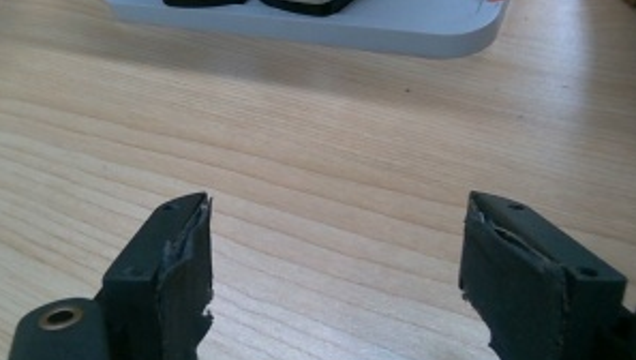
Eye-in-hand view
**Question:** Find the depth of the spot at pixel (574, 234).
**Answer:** Approx. 15.0 centimeters

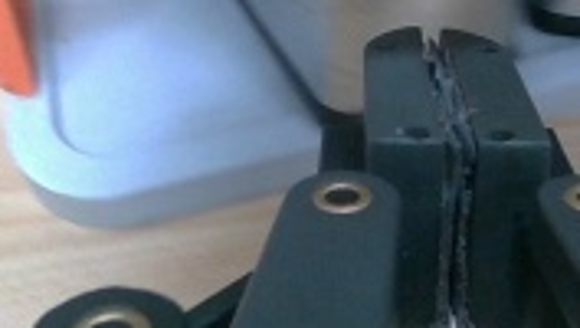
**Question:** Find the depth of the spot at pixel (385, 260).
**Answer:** Approx. 6.6 centimeters

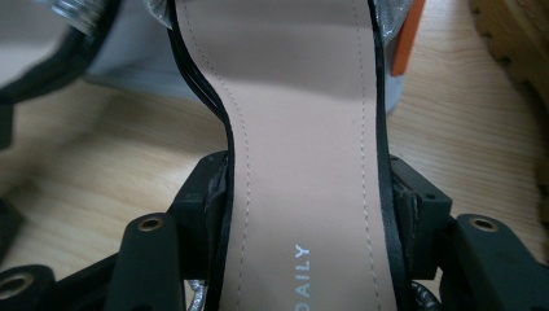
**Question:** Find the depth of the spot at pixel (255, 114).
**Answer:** Approx. 8.2 centimeters

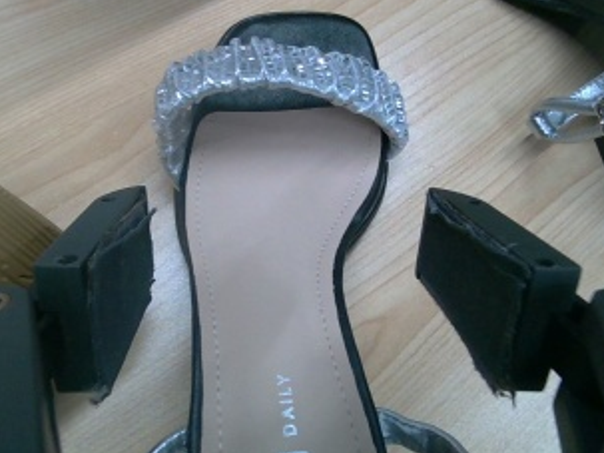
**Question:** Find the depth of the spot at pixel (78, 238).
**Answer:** Approx. 7.5 centimeters

